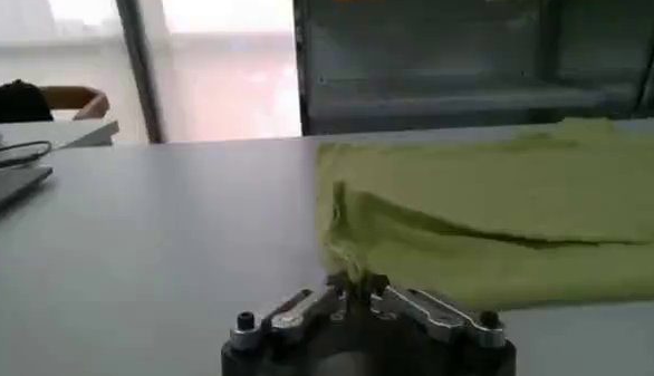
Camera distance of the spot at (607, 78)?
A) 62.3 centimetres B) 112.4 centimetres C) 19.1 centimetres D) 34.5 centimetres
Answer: B
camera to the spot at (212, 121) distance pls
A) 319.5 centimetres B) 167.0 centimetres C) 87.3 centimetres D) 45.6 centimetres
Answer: B
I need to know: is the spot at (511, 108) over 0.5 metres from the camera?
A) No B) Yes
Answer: B
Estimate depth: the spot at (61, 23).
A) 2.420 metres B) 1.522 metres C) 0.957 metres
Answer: B
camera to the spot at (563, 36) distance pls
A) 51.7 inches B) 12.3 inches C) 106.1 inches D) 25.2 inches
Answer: A
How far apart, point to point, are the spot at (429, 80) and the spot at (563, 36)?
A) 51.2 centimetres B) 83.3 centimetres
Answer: A
